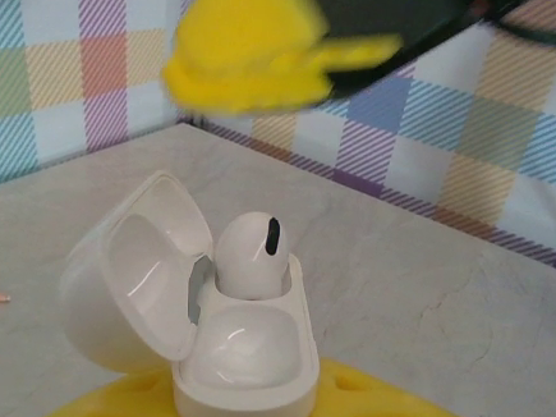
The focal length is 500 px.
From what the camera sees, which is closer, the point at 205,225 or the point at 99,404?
the point at 99,404

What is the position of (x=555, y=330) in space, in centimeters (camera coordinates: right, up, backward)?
(28.7, -12.7, -54.1)

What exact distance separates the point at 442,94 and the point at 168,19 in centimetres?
45.6

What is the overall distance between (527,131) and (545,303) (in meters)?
0.239

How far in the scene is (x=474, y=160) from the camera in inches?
29.10

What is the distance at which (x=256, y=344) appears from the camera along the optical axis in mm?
76

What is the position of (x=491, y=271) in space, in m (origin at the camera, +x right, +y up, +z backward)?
(0.256, -0.076, -0.623)

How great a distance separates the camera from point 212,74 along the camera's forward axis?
0.454 feet

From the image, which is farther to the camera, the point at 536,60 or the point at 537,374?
the point at 536,60

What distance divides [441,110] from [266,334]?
0.721m

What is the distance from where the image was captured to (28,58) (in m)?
0.630

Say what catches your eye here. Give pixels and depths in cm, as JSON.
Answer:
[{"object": "white charging case", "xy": [243, 399], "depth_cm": 6.4}]

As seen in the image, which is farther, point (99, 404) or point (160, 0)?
point (160, 0)

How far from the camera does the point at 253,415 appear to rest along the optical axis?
0.062 meters

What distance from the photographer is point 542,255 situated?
73.5cm

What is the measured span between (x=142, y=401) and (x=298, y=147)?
0.832 metres

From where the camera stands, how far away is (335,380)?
7.9 cm

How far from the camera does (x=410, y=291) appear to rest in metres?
0.566
